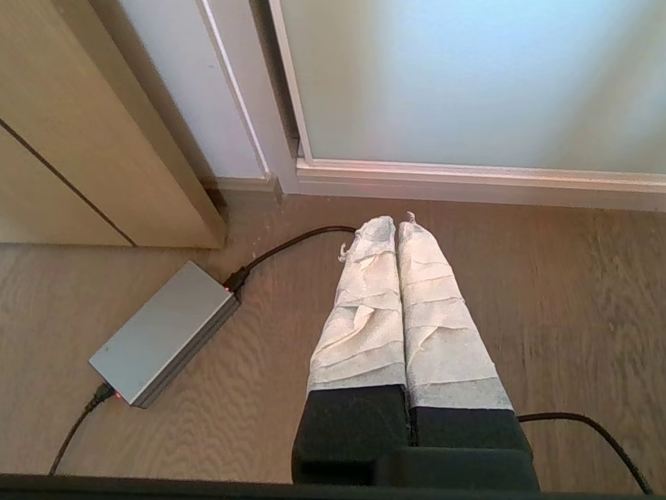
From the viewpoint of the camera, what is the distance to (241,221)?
82.1 cm

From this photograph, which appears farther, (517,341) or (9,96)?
(517,341)

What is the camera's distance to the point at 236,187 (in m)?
0.789

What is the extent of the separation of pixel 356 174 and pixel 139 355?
45.0 centimetres

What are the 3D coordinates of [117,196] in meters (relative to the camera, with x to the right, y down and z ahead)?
(-0.301, -0.075, 0.640)

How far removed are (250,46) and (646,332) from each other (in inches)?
28.02

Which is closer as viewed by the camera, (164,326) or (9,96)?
(9,96)

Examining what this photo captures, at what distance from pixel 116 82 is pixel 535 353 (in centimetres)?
66.4

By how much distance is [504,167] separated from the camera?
29.28 inches

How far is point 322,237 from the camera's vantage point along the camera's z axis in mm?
797

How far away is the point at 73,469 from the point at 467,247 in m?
0.701

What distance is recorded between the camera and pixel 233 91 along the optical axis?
1.967 feet

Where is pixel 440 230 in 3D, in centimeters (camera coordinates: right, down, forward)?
(18.8, -3.5, 78.2)

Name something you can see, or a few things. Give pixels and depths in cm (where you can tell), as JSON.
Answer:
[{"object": "black cable", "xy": [291, 244]}, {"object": "grey box", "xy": [163, 333], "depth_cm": 68.9}]

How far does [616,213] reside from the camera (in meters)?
0.772

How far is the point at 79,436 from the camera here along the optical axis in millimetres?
694

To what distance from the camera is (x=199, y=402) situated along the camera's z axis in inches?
27.40

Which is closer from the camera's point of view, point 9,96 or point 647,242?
point 9,96
